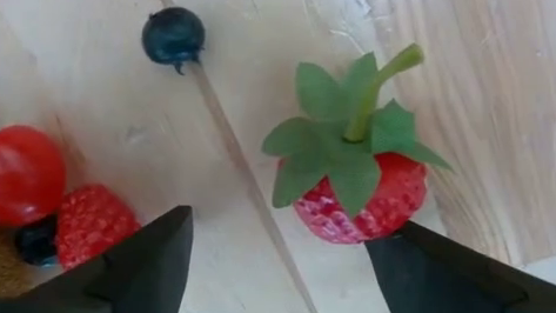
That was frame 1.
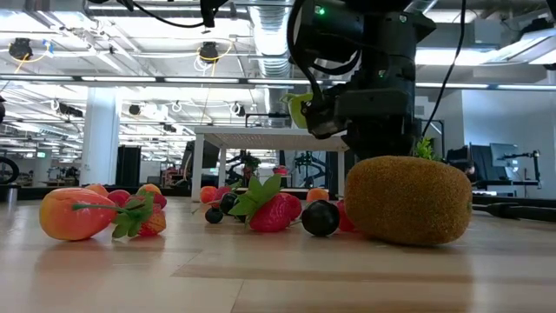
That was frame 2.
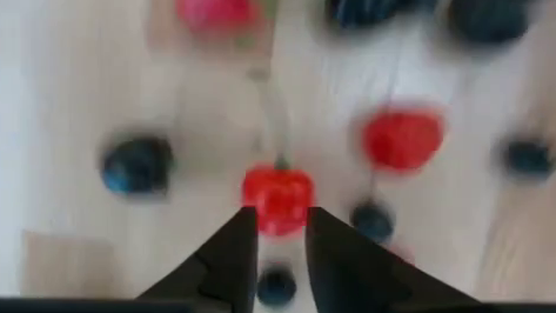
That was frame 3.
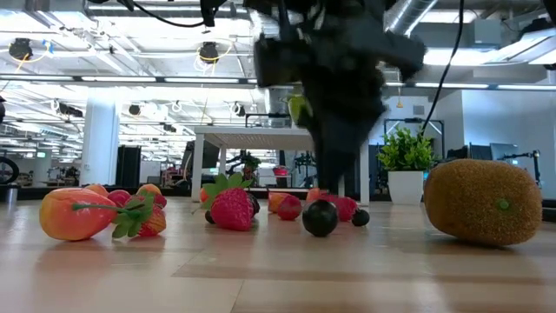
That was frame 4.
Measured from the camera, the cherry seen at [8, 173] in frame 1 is 85 millimeters away.
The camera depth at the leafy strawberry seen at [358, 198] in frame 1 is 76 millimeters.
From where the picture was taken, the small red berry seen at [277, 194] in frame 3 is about 123 millimeters away.
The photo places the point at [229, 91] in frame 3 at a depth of 136 millimeters.
